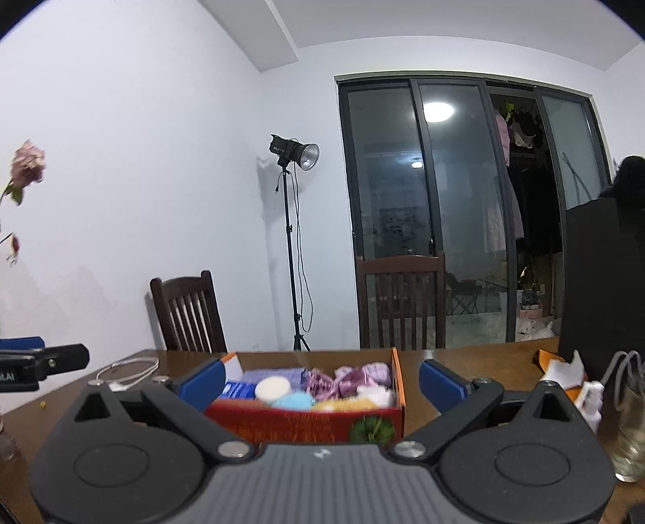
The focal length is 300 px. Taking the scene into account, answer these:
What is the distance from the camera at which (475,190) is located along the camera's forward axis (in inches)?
73.84

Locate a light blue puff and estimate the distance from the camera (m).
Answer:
(294,401), 0.401 m

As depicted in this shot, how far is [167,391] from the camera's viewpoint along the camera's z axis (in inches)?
3.03

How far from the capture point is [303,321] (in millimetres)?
2065

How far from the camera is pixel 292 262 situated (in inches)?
73.90

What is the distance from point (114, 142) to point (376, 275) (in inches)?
47.26

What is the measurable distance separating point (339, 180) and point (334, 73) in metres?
0.90

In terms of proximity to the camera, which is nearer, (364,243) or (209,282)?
(209,282)

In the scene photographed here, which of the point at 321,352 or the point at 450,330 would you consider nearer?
the point at 321,352

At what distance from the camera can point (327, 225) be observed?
6.503 ft

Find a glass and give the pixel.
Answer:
(629,427)

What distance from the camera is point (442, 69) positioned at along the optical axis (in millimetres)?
1660

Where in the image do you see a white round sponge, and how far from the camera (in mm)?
[273,388], 457 mm

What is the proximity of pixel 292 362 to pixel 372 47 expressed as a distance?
2.38m

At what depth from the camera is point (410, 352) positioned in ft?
2.25

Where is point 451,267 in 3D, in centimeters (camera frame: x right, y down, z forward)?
(91.5, -17.0, 200.8)

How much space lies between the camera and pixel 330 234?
1.99m

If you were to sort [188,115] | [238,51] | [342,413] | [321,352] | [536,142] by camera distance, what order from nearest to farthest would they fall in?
[342,413] < [321,352] < [188,115] < [238,51] < [536,142]

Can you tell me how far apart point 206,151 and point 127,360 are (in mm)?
1058

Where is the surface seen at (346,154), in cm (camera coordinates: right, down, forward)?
(16.1, -95.6, 194.3)
